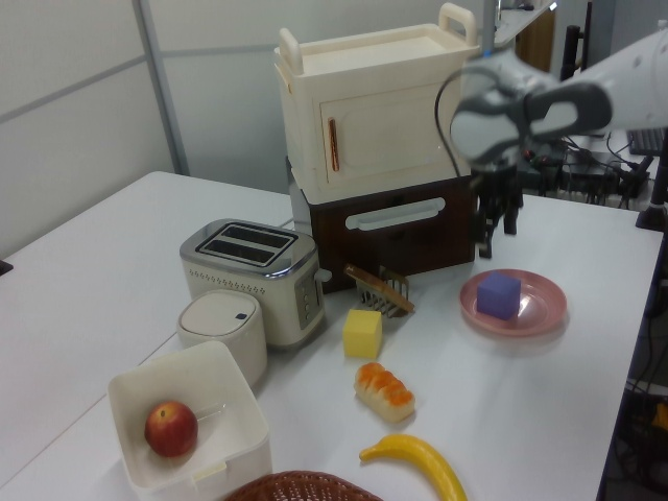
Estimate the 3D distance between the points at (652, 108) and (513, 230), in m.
0.474
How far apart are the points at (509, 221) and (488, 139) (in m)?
0.327
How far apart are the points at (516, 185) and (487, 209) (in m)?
0.061
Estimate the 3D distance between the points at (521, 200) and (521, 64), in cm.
28.4
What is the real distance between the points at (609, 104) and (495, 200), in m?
0.360
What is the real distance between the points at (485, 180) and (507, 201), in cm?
7.5
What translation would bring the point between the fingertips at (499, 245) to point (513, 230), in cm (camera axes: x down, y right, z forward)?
-2.9, 2.9, 1.7
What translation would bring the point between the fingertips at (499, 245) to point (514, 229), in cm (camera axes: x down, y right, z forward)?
-3.0, 3.0, 1.4
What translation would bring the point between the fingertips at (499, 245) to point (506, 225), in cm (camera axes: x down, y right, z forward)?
-3.6, 1.9, 2.2
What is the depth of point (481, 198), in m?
1.070
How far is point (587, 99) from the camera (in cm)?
73.3
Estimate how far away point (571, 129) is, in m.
0.765
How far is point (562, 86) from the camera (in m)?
0.764
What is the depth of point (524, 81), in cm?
91.0
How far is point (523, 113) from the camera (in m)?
0.805
